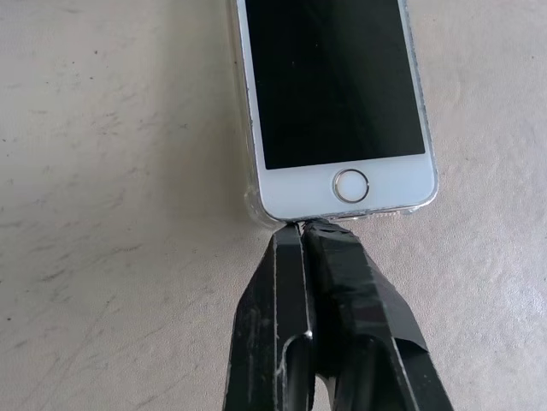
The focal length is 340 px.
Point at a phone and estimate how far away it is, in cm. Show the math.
Location: (338, 139)
Opposite edges: (242, 114), (422, 93)
Size in pixels = sqrt((422 - 242)**2 + (114 - 93)**2) = 181 px
Physical size ~ 5.9 cm
Distance from the camera = focal length * physical size / size in pixels = 340 * 5.9 / 181 = 11.1 cm
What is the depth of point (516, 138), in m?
0.126
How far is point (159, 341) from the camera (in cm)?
10.6
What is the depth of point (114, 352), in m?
0.104
